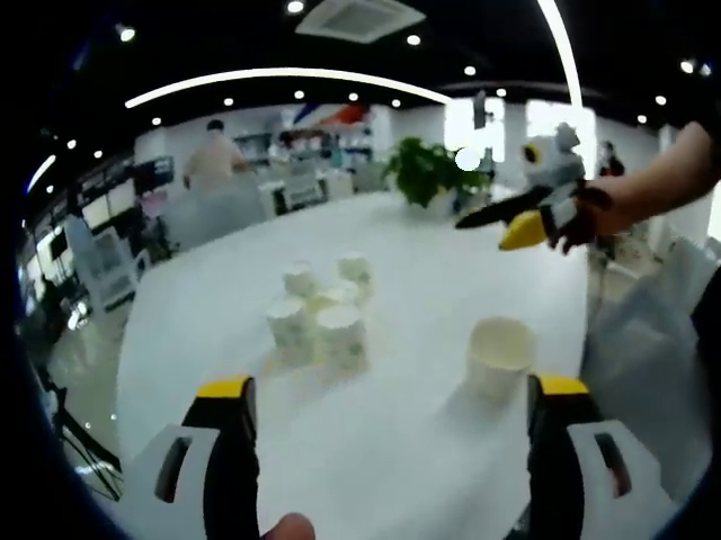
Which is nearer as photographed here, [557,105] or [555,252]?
[555,252]

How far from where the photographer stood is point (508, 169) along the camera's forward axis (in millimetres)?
4520

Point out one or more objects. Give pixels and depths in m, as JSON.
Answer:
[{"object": "green leafy potted plant", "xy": [426, 169], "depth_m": 0.704}, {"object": "single plain white paper cup", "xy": [499, 354], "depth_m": 0.198}]

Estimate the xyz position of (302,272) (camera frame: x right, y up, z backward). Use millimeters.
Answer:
(-131, 7, -361)

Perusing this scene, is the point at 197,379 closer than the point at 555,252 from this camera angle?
Yes

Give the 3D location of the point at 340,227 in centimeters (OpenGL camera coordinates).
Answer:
(-15.7, 17.2, -81.5)

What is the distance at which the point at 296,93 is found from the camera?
3.978 m

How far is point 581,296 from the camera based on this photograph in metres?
0.391

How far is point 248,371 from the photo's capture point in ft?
0.923

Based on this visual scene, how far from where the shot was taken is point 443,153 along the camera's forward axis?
744mm

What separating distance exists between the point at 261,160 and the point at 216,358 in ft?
17.010

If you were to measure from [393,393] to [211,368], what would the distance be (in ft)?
0.910

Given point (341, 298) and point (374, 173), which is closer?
point (341, 298)

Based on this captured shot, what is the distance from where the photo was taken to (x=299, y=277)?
0.360 meters

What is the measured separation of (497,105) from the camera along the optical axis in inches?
157.23

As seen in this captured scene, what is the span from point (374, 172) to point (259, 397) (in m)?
3.211

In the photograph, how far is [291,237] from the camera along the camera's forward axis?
763 mm

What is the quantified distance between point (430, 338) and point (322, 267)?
0.325m
